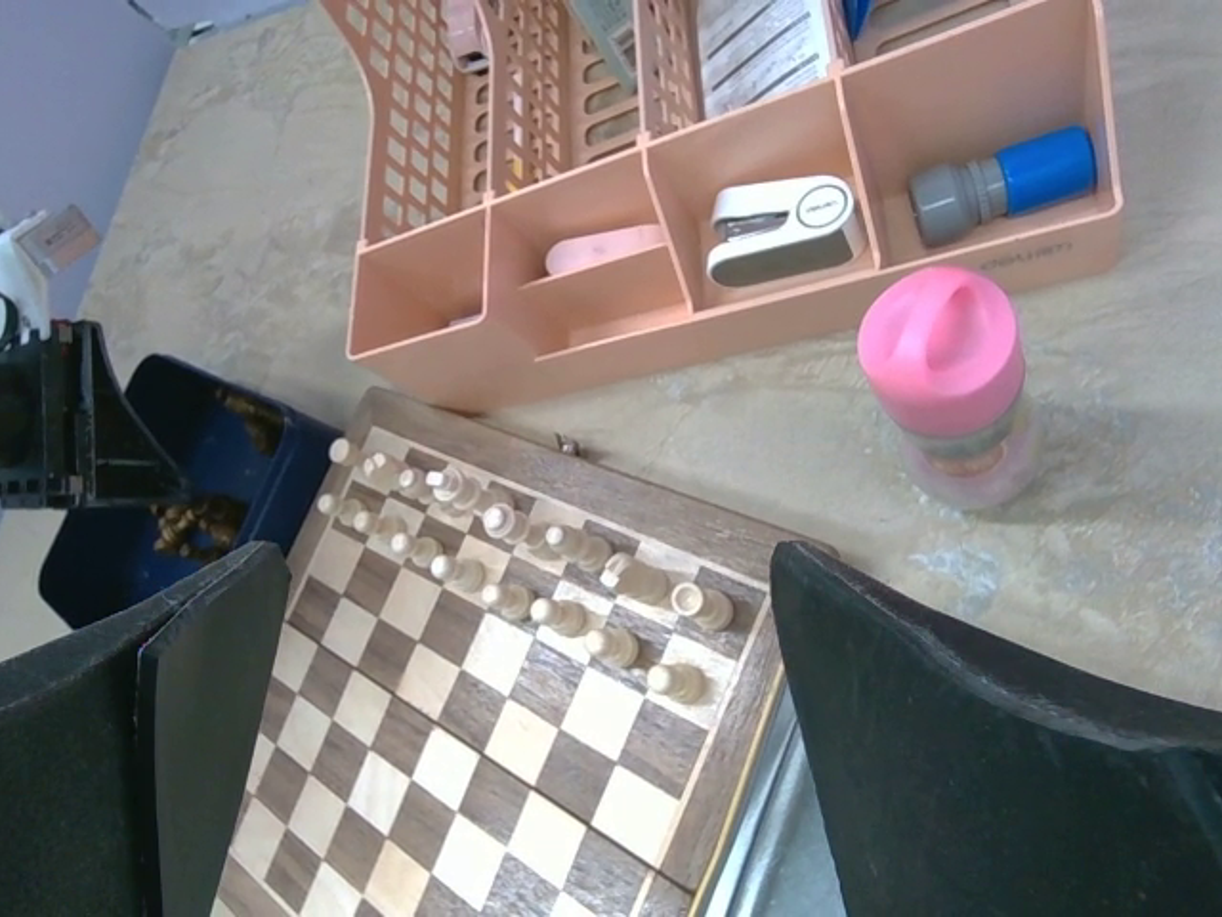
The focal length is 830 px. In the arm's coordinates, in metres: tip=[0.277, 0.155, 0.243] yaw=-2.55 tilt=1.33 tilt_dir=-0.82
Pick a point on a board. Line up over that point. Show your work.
Board: pixel (482, 782)
Where the gripper would land: (841, 696)
Gap right in the picture ≈ -0.155 m
Gap up in the picture ≈ -0.031 m
Picture right, in the arm's axes = (cos(yaw), sin(yaw)) = (cos(-2.55), sin(-2.55)) = (-0.830, -0.558)
Picture up, in the arm's axes = (-sin(yaw), cos(yaw)) = (0.558, -0.830)
Move = gap right × picture right + gap up × picture up = -0.155 × (-0.830, -0.558) + (-0.031) × (0.558, -0.830) = (0.111, 0.112) m
Goal = tip + move = (0.277, 0.155) + (0.111, 0.112) = (0.388, 0.267) m
Length of the move = √(0.111² + 0.112²) = 0.158 m
Lined up already (within 0.02 m)? 0.158 ≥ 0.02, so no
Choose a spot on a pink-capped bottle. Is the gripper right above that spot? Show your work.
Pink-capped bottle: pixel (938, 339)
Where the gripper would land: (841, 696)
Gap right in the picture ≈ 0.067 m
Gap up in the picture ≈ 0.074 m
Picture right, in the arm's axes = (cos(yaw), sin(yaw)) = (cos(-2.55), sin(-2.55)) = (-0.830, -0.558)
Picture up, in the arm's axes = (-sin(yaw), cos(yaw)) = (0.558, -0.830)
Move = gap right × picture right + gap up × picture up = 0.067 × (-0.830, -0.558) + 0.074 × (0.558, -0.830) = (-0.014, -0.099) m
Goal = tip + move = (0.277, 0.155) + (-0.014, -0.099) = (0.263, 0.056) m
Length of the move = √((-0.014)² + (-0.099)²) = 0.100 m
Lined up (within 0.02 m)? 0.100 ≥ 0.02, so no
